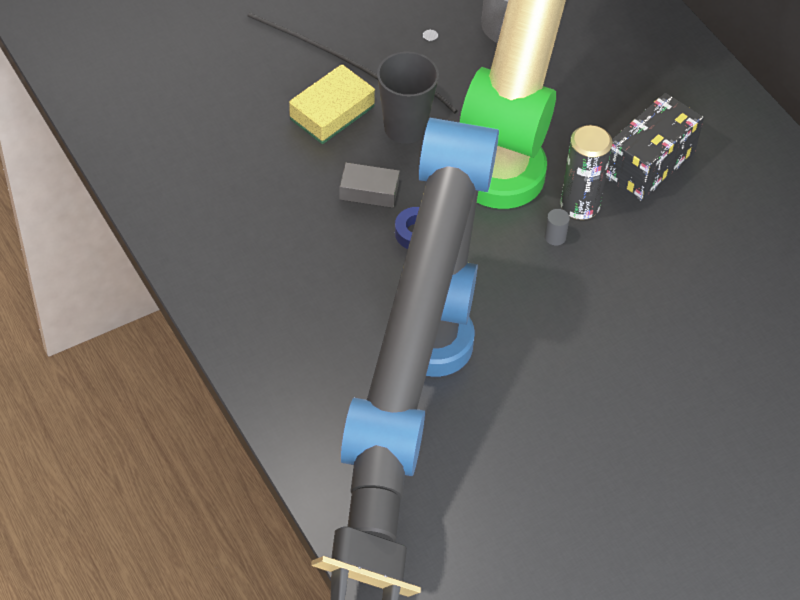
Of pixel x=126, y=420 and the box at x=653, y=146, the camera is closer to the box at x=653, y=146.
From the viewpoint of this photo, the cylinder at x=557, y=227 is 228 centimeters away.
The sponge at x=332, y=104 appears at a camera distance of 240 centimeters.
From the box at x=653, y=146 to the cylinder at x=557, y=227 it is 17 centimeters.
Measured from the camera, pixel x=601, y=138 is 225 centimeters away.
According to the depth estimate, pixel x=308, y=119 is 239 centimeters from the camera.
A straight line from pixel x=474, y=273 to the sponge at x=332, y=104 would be 43 centimeters long.
